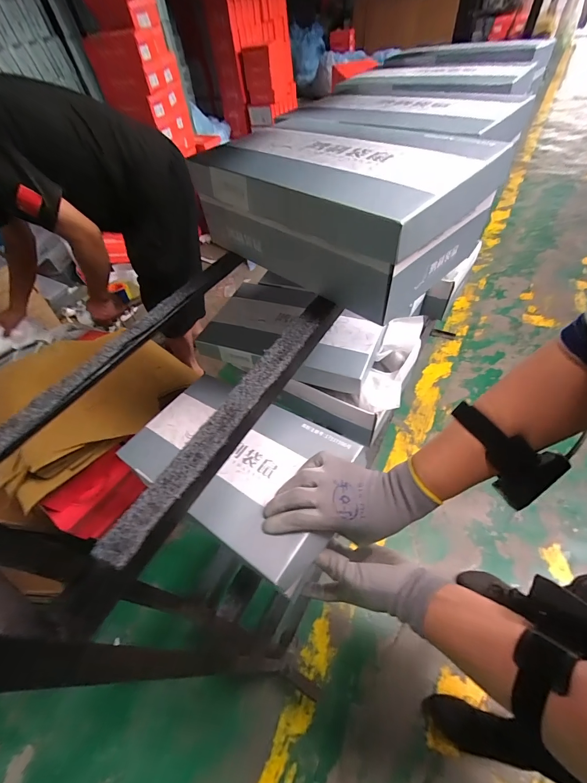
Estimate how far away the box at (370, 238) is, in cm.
40.8
